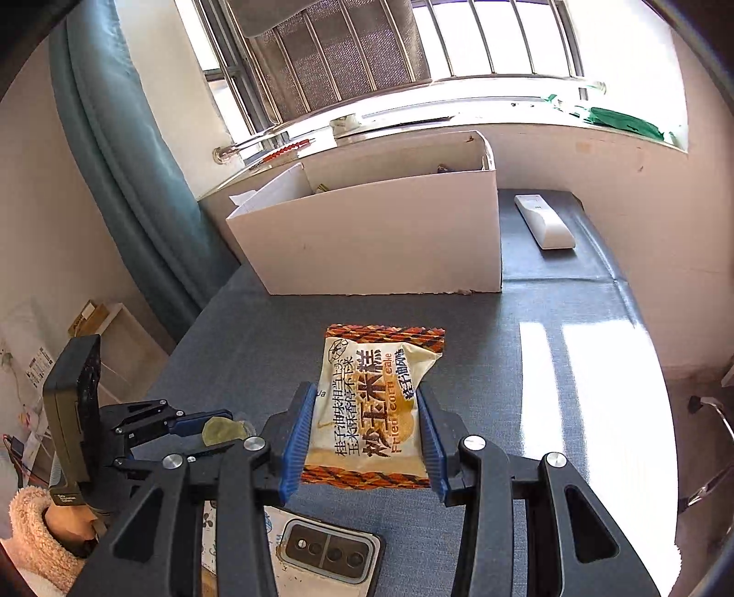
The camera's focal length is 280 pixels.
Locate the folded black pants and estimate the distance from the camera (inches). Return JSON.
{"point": null, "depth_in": null}
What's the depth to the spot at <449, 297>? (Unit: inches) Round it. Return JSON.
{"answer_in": 10}
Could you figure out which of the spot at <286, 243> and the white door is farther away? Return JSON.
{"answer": null}
